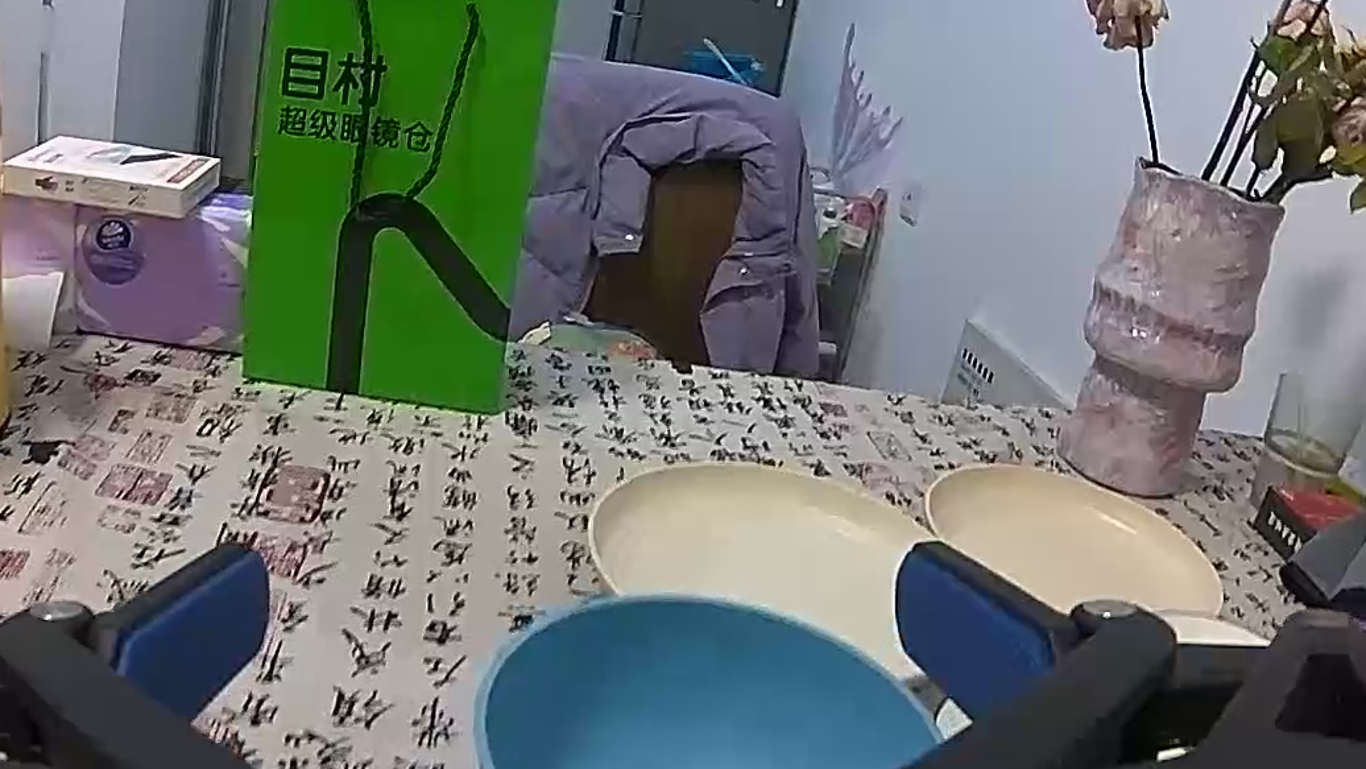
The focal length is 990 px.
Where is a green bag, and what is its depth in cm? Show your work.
Position in the image: (402, 82)
Edges: (254, 162), (526, 199)
Size in the image = √((526 - 254)² + (199 - 162)²) = 275 px
True size ≈ 17.3 cm
Depth = focal length × true size / size in the image = 990 × 17.3 / 275 = 62.3 cm
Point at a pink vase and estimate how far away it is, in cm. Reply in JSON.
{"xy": [1171, 307], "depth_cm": 62.2}
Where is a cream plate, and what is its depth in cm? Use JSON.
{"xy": [1068, 540], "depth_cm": 58.1}
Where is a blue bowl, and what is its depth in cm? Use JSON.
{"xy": [629, 707], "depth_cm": 33.6}
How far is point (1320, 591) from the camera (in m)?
0.491
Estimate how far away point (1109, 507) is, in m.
0.587
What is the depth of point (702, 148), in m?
1.297
